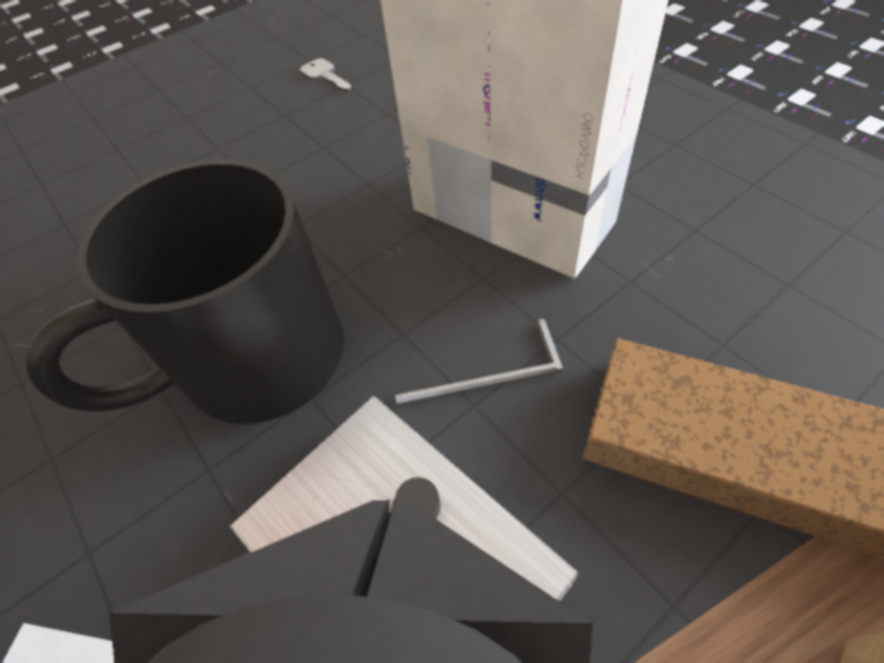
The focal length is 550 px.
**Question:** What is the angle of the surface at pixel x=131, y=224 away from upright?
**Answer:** 0°.

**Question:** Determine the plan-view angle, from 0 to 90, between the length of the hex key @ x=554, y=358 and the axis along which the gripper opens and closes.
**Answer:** 12°.

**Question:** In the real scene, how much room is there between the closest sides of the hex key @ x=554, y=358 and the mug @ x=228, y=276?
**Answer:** 3 cm.

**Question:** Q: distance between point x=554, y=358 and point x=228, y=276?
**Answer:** 16 cm.

